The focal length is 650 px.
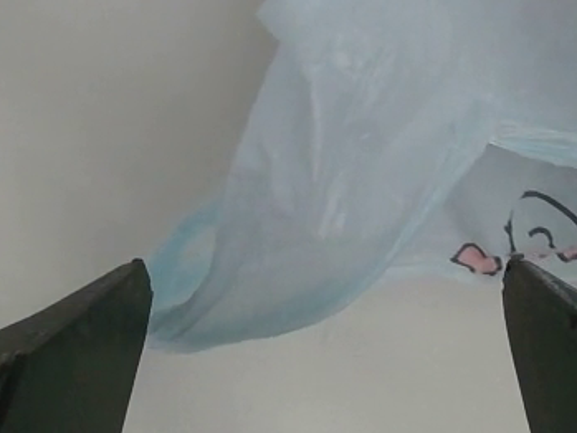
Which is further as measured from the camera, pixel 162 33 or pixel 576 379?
pixel 162 33

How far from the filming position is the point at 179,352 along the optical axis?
326mm

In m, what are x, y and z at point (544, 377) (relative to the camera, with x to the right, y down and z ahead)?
(0.049, 0.031, 0.120)

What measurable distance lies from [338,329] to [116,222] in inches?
5.12

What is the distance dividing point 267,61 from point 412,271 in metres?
0.14

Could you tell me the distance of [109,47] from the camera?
0.36 metres

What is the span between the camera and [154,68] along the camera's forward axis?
14.14 inches

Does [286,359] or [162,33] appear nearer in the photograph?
[286,359]

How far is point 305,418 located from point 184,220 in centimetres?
11.9

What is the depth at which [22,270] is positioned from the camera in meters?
0.35

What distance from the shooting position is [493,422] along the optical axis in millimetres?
314

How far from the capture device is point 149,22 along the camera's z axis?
364 mm

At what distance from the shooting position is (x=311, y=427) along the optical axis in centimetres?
32.1

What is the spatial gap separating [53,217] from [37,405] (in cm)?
26.9

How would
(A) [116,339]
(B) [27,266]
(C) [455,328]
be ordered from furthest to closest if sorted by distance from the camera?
(B) [27,266], (C) [455,328], (A) [116,339]

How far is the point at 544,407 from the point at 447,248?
19.0 cm

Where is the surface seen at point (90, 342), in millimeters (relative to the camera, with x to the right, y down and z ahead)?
(-35, 22, 117)

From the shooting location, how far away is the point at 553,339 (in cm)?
11.5

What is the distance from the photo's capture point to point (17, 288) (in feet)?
1.14

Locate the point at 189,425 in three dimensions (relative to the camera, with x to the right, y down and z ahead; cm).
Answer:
(-4.9, 10.4, 32.7)

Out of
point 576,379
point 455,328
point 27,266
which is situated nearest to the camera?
point 576,379

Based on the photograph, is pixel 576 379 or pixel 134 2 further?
pixel 134 2

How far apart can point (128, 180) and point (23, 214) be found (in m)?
0.06
